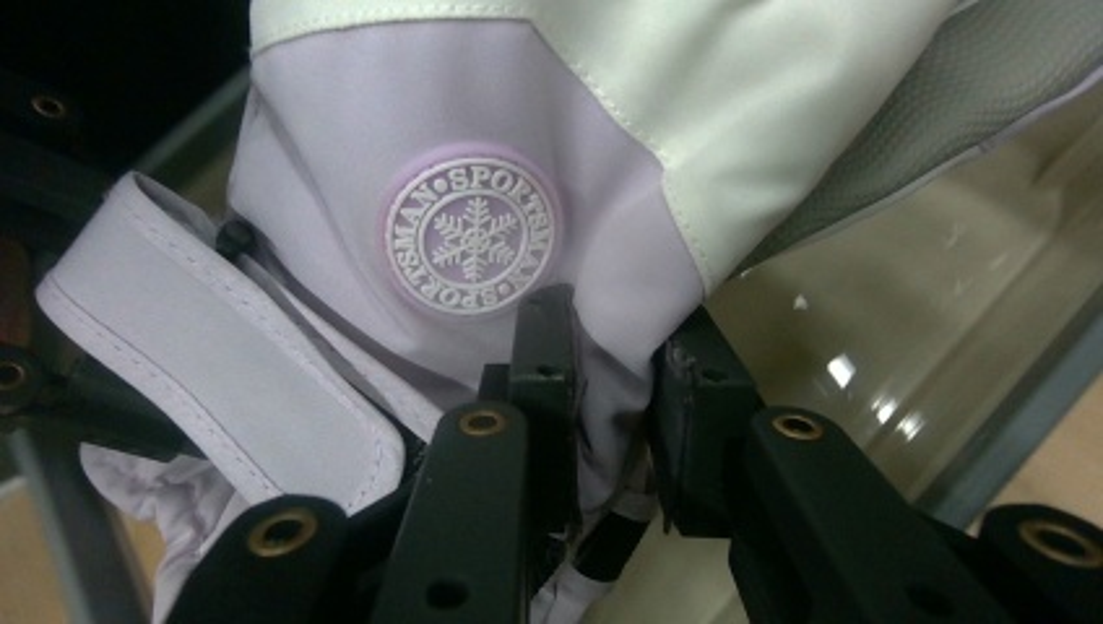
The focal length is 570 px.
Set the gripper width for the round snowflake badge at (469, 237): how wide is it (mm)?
26 millimetres
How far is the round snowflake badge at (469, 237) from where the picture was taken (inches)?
3.4 inches
